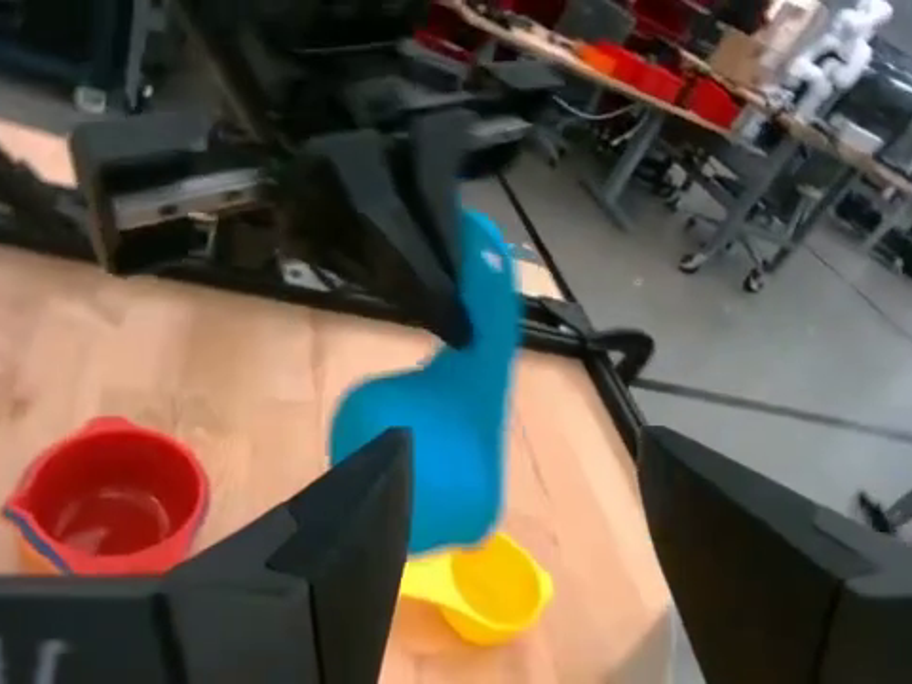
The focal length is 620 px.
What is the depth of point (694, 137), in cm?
365.1
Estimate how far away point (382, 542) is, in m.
0.082
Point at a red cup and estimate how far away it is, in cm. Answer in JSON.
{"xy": [105, 510], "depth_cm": 31.9}
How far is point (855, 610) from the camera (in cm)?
5.5
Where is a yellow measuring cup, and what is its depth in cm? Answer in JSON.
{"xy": [489, 588], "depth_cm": 38.8}
